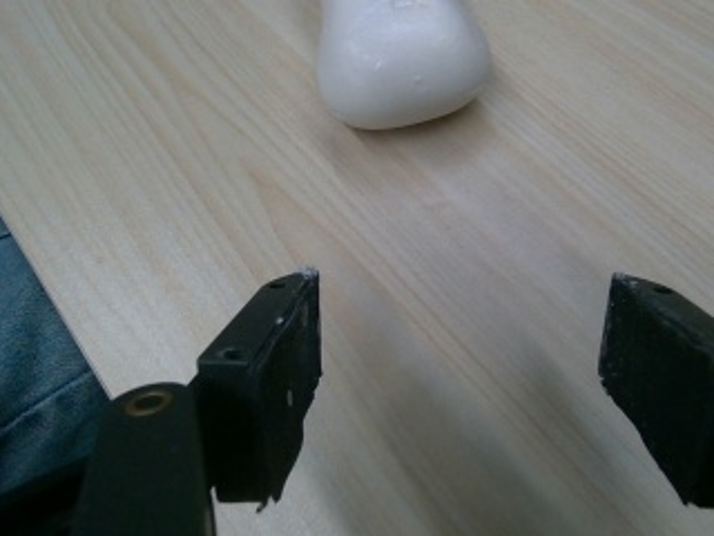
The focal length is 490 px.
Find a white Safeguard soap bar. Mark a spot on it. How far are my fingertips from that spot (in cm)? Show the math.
Where the fingertips would meet: at (452, 296), depth ≈ 11.2 cm
White Safeguard soap bar: at (402, 61), depth ≈ 13.5 cm
Ahead = object depth - fingertip depth = 13.5 - 11.2 = 2.3 cm
Right of the fingertips ≈ -1.2 cm
Down from the fingertips ≈ -6.4 cm
Distance = √(ahead² + right² + down²) = √(2.3² + (-1.2)² + (-6.4)²) = 6.9 cm
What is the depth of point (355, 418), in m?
0.125
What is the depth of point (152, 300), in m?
0.140
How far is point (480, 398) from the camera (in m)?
0.126
